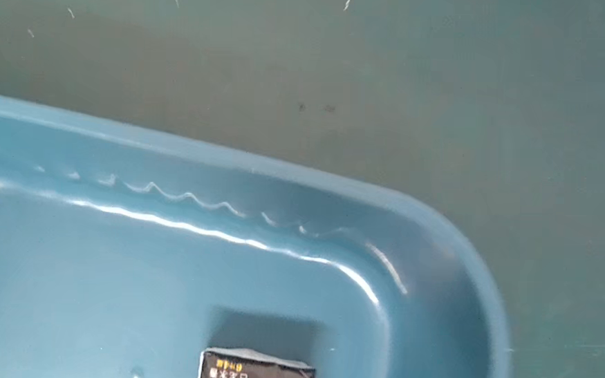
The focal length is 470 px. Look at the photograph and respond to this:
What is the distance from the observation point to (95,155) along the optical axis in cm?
16.7

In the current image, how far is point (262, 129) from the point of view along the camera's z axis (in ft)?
0.788

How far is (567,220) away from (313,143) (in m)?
0.130

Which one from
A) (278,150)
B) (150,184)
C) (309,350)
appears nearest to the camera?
(150,184)

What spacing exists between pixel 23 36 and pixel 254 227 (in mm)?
146

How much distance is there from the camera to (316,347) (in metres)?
0.211

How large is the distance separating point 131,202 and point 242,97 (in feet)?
0.246

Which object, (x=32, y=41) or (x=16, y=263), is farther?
(x=32, y=41)

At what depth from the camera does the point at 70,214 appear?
0.204 meters

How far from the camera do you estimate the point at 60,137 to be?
0.157m

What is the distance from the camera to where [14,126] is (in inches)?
5.93

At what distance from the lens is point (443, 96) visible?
269 mm

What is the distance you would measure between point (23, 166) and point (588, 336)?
0.909 ft

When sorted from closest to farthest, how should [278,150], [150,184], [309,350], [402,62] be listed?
[150,184] < [309,350] < [278,150] < [402,62]

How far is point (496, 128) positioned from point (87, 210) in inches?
8.16

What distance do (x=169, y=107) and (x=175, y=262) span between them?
0.241ft

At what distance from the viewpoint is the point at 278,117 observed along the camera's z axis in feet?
0.801

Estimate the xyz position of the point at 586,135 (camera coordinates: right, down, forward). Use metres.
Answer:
(0.138, -0.021, 0.283)

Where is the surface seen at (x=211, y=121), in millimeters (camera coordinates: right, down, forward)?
(-46, -30, 235)

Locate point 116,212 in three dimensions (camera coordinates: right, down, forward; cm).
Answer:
(-8.7, 1.0, 20.8)

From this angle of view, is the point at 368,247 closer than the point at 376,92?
Yes

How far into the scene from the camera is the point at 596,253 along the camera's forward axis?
267 mm

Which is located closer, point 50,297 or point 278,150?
point 50,297
